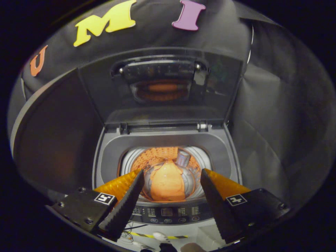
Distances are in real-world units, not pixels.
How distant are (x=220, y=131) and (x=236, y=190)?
256 millimetres

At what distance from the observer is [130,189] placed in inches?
3.62

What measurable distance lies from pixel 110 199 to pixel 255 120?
2.251 feet

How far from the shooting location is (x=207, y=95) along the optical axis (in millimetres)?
262

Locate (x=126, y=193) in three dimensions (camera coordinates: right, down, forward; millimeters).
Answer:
(-40, 73, 82)

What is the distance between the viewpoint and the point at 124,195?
79 mm

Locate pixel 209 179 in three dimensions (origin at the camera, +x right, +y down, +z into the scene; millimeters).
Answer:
(47, 73, 111)

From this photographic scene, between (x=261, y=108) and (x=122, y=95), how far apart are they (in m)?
0.625

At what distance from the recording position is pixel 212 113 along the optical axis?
11.74 inches

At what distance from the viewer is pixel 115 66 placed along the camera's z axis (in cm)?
20.2

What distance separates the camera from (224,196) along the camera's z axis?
72mm

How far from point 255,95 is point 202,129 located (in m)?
0.432

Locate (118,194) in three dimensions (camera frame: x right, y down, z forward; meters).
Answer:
(-0.049, 0.073, 0.079)

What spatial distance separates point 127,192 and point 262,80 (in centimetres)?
67.0

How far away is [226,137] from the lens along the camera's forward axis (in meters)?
0.300

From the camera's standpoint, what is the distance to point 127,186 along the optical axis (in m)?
0.098

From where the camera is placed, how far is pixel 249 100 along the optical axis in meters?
0.487

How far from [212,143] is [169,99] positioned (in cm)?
18.9
